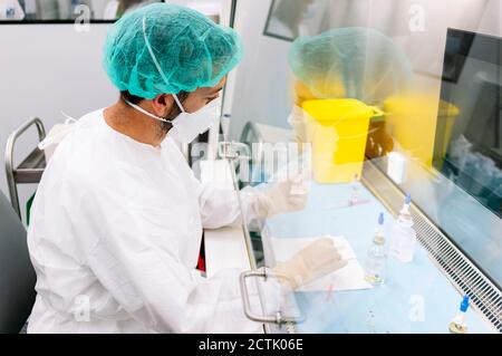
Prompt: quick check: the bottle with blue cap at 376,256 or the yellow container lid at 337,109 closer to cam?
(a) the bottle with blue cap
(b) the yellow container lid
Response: a

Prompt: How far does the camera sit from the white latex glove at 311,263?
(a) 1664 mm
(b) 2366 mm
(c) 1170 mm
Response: a

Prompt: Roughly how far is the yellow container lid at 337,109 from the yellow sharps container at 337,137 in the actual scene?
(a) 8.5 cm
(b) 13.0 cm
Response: a

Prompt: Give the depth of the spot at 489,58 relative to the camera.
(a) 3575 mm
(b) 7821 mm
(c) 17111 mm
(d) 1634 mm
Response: d

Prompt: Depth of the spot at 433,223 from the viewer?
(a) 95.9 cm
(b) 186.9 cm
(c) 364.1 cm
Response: b

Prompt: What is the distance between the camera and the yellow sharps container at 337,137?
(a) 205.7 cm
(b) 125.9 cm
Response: a

